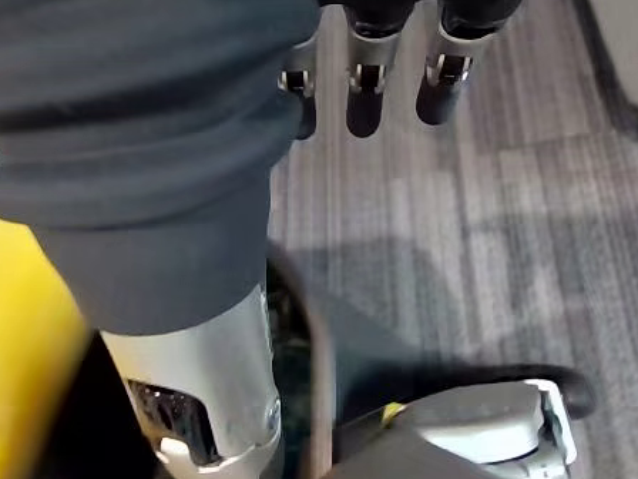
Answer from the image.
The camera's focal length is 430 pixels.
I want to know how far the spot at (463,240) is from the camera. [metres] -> About 0.589 metres.
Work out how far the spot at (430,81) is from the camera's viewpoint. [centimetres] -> About 15.5 centimetres.
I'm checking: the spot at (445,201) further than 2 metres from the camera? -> No.
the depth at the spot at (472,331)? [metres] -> About 0.557 metres.
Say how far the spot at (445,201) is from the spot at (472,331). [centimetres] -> About 17.7 centimetres.
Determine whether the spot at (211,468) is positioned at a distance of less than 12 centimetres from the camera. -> Yes.
